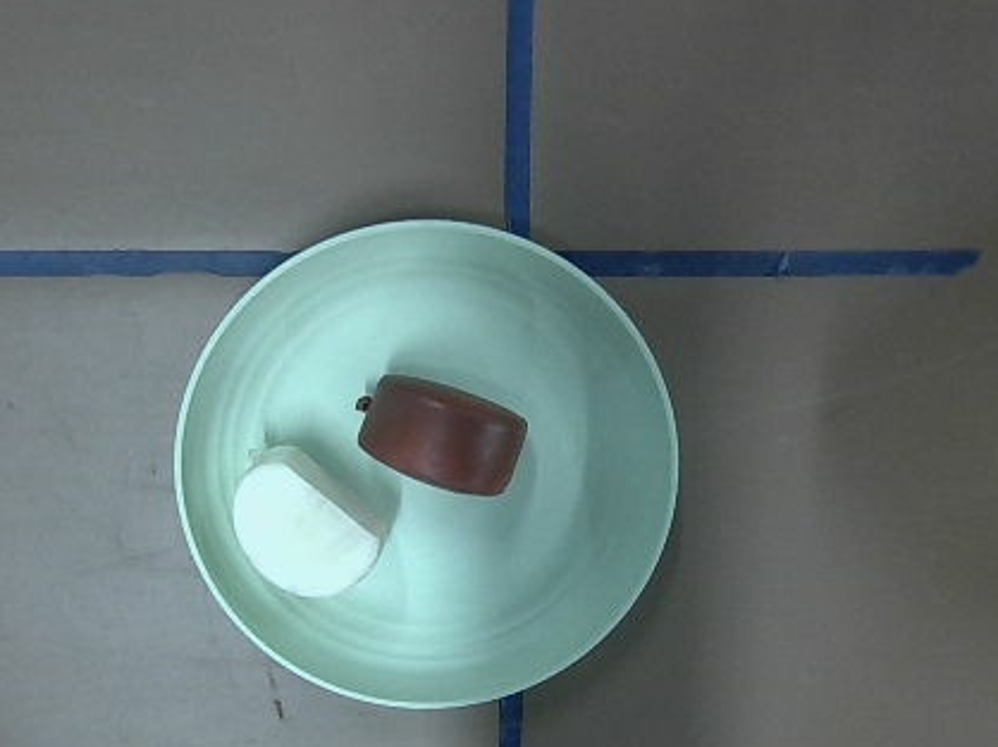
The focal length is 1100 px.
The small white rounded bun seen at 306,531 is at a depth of 43.3 cm.
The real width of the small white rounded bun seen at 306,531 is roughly 6.1 cm.
